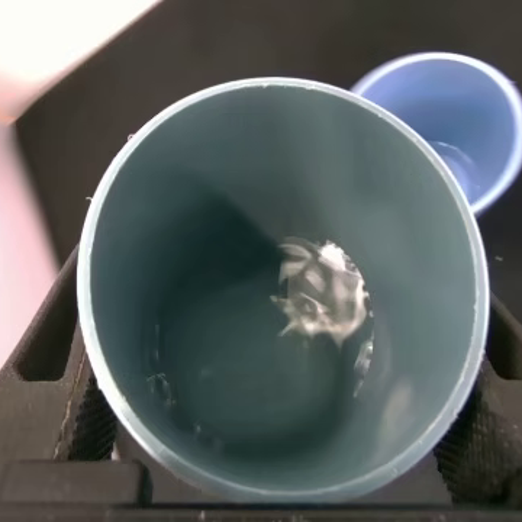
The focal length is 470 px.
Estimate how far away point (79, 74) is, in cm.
44.1
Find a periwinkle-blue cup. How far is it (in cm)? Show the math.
Position in the image: (445, 92)
Edge pixels: (402, 56), (518, 172)
Size in pixels = sqrt((518 - 402)^2 + (172 - 56)^2) = 164 px
Real size: about 7.2 cm
Distance = focal length * real size / size in pixels = 470 * 7.2 / 164 = 20.6 cm
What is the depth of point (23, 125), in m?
0.46
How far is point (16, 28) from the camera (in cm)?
39.7
